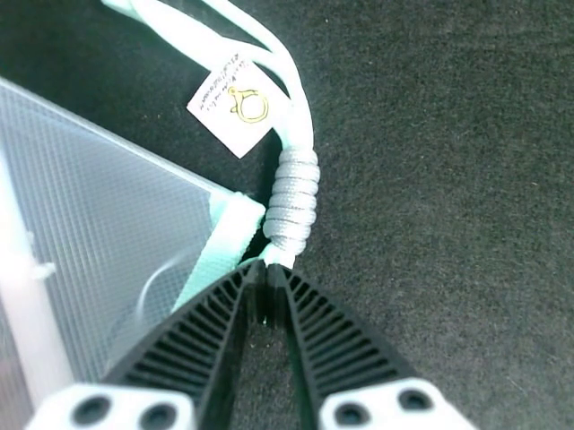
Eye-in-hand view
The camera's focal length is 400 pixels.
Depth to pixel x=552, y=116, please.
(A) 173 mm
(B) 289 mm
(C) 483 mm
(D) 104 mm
A

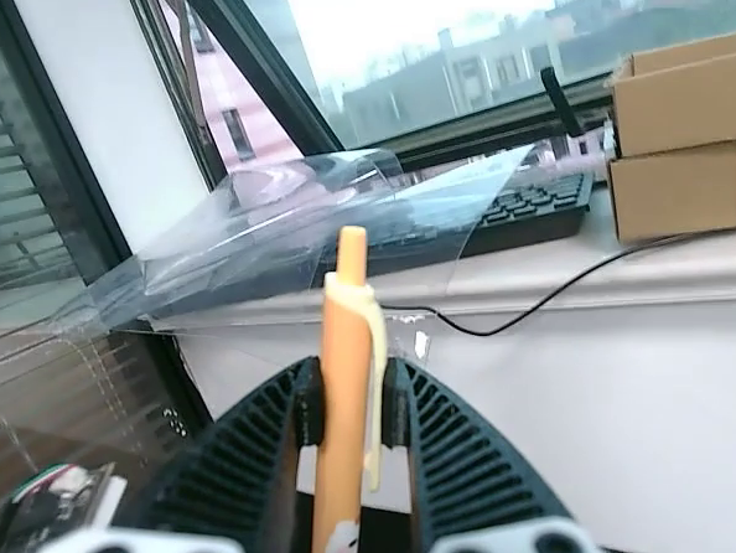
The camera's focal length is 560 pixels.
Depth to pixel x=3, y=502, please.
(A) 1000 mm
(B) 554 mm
B

